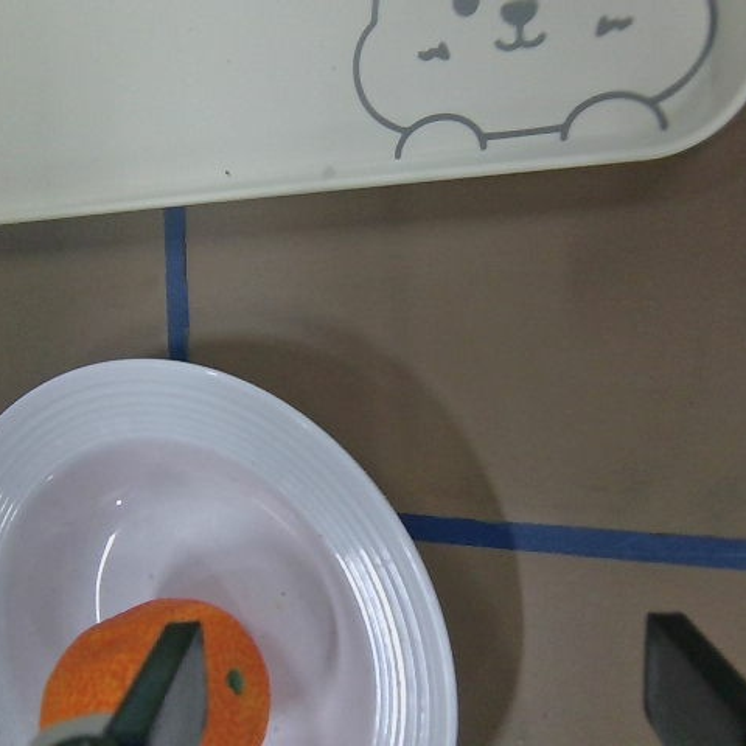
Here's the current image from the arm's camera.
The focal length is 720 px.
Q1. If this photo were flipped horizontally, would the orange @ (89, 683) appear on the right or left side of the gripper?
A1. right

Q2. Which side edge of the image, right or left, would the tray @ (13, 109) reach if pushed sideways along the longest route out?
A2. right

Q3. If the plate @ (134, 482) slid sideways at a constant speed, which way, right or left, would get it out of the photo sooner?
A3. left

